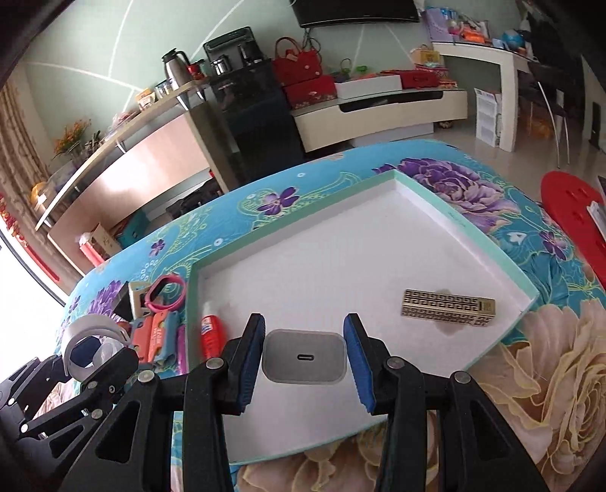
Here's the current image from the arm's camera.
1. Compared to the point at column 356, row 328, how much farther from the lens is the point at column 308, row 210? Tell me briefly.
17.7 cm farther.
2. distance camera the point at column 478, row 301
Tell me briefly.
Roughly 14.0 cm.
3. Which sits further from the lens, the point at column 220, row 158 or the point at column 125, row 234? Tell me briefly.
The point at column 125, row 234 lies farther out.
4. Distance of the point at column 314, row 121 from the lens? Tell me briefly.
110.4 cm.
